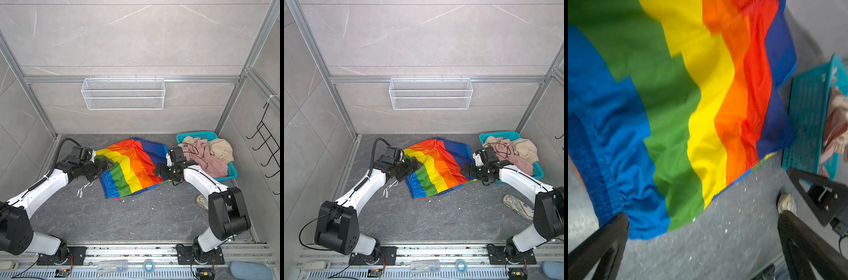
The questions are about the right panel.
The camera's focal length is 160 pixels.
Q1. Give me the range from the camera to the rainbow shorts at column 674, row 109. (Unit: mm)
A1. Approximately 183 millimeters.

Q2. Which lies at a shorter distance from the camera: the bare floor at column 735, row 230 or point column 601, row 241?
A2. Point column 601, row 241, by the look of it.

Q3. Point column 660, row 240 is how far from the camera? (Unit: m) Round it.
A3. 0.25 meters from the camera.

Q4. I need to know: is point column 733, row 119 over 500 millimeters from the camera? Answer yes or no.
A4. no

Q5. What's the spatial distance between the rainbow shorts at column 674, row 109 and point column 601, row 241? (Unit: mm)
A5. Roughly 136 millimeters in a straight line.

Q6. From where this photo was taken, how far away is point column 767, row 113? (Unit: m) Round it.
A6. It's about 0.35 meters away.

